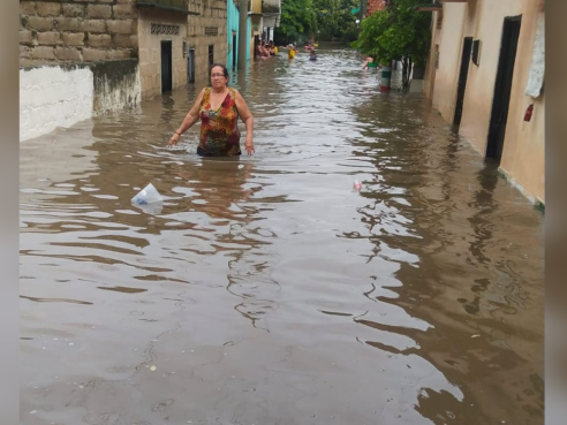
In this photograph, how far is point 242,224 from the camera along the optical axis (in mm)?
6029

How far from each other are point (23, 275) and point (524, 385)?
10.7ft

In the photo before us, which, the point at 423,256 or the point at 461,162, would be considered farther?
the point at 461,162

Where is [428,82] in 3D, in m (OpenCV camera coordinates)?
(4.45, -4.01, 20.22)

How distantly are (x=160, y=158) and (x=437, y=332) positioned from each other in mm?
5833

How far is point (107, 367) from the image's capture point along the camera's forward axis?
3373mm

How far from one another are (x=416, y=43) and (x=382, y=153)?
1166 centimetres

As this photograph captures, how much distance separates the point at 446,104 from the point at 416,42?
19.3 feet

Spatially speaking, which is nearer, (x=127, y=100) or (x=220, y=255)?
(x=220, y=255)

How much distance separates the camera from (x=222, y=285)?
4556 mm

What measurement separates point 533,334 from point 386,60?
1759 centimetres

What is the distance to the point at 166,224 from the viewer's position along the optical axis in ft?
19.4

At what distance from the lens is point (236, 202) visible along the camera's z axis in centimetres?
681

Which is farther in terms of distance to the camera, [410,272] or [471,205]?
[471,205]

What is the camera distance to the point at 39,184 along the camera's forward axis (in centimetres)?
706

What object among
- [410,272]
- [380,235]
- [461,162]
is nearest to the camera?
[410,272]

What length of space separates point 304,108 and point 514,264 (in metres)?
11.8

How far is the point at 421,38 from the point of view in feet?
67.6

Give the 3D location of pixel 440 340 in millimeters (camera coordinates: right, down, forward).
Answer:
(925, 753, 3864)

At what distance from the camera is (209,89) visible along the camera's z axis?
28.7 feet

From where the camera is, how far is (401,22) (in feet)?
67.9

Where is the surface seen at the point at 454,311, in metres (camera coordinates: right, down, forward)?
(1.11, 0.64, 4.25)

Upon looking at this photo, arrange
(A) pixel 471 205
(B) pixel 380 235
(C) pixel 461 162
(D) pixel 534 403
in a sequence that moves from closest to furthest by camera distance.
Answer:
(D) pixel 534 403 → (B) pixel 380 235 → (A) pixel 471 205 → (C) pixel 461 162
